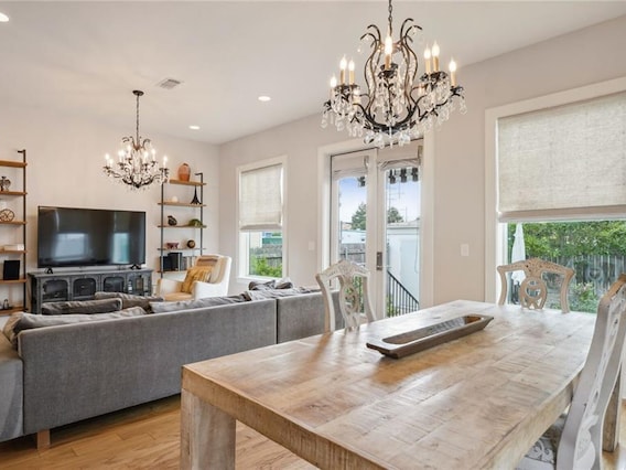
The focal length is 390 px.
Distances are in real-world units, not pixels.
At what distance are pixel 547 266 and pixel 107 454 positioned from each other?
2.94 metres

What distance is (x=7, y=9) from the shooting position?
2.92 meters

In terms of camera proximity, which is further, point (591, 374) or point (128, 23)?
point (128, 23)

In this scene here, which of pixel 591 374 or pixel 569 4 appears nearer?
pixel 591 374

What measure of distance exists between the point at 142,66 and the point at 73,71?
77cm

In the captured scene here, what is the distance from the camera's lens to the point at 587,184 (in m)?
3.14

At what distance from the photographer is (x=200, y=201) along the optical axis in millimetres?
6841

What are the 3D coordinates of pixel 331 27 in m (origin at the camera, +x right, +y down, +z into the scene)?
(0.14, -1.66, 3.14)

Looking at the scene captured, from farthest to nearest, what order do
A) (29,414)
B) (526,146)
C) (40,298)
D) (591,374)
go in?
(40,298) > (526,146) > (29,414) > (591,374)

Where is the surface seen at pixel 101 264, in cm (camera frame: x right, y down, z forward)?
(-300, 41, 555)

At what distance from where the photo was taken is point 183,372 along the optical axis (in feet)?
4.62

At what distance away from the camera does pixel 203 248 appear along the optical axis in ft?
22.7

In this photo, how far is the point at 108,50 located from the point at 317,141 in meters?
2.67

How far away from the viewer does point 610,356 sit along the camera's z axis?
144cm

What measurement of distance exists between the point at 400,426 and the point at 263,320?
2188 millimetres

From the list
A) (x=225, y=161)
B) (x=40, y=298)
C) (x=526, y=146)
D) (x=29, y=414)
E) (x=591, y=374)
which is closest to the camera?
(x=591, y=374)

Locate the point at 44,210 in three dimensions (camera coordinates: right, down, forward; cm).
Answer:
(-349, -32, 507)

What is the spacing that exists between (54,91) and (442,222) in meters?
4.63

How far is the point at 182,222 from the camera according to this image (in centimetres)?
673

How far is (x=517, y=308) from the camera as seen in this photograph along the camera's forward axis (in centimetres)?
263

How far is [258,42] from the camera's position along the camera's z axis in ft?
11.2

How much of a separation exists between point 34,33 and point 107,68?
2.34ft

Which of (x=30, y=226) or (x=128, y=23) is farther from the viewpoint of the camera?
(x=30, y=226)
